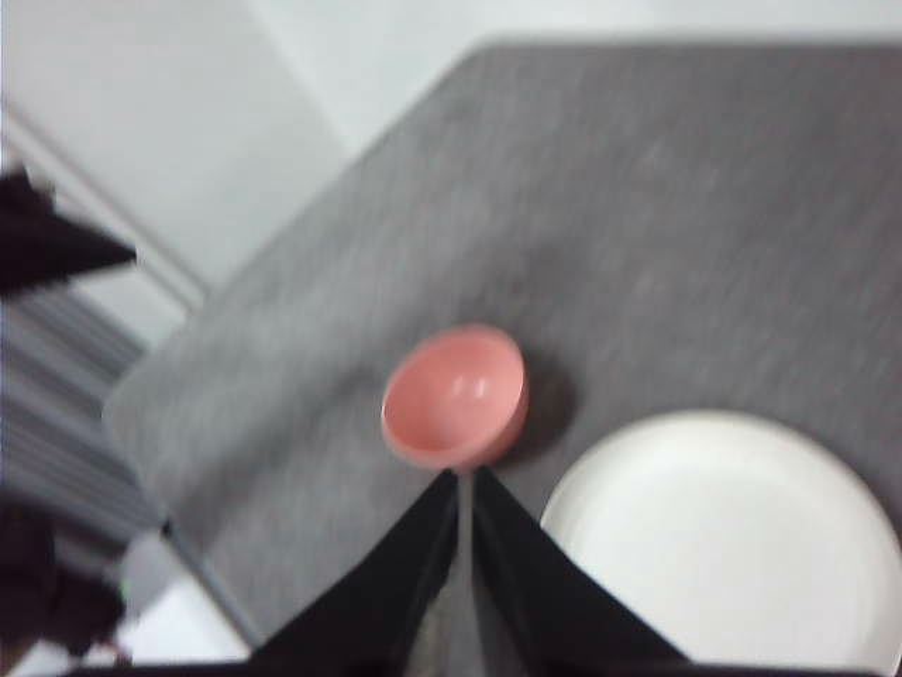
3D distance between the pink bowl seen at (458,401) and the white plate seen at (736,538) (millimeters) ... 234
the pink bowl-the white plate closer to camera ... white plate
